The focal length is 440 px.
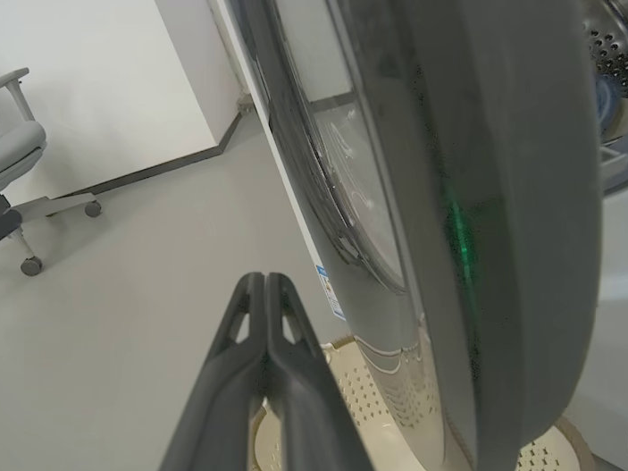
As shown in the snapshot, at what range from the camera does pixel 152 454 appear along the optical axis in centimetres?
57.6

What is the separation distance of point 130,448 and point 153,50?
1.256 metres

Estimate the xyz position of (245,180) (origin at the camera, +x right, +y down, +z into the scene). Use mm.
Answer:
(-208, -170, 1311)

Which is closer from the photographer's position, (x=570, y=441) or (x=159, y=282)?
(x=570, y=441)

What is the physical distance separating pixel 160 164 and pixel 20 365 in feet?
3.241

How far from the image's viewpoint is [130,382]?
69.7 cm

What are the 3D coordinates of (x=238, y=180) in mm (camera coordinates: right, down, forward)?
(-231, -170, 1329)

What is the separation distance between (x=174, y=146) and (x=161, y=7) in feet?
1.594

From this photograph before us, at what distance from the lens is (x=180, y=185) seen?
57.03 inches

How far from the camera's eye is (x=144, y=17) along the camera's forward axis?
4.357ft

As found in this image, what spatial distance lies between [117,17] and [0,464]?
1.299 meters

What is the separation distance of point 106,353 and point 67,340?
5.25 inches

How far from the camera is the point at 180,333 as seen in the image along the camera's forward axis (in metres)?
0.777

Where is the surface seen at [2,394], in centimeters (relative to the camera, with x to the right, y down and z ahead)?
(-57.7, 29.9, 75.1)

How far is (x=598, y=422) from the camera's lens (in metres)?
0.418

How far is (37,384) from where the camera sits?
0.750 metres

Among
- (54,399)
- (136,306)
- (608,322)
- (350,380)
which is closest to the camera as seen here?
(608,322)

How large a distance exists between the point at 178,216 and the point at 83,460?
75.0cm

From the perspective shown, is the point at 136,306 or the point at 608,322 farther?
the point at 136,306

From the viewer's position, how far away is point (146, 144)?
5.259 feet

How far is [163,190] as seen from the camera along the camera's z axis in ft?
4.820

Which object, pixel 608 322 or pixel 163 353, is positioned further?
pixel 163 353

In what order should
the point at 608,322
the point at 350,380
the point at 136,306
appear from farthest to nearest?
1. the point at 136,306
2. the point at 350,380
3. the point at 608,322
